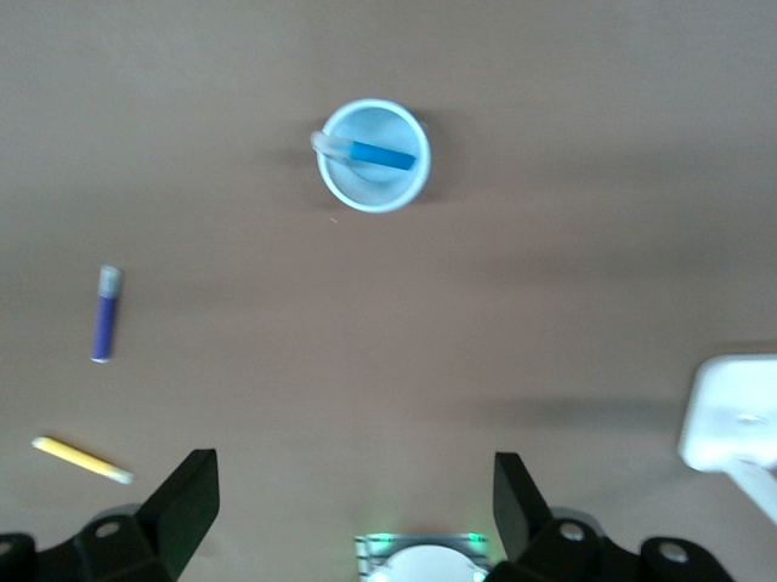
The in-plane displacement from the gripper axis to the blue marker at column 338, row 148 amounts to 0.030 metres to the left and 0.150 metres up.
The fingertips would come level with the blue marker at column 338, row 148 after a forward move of 0.235 metres.
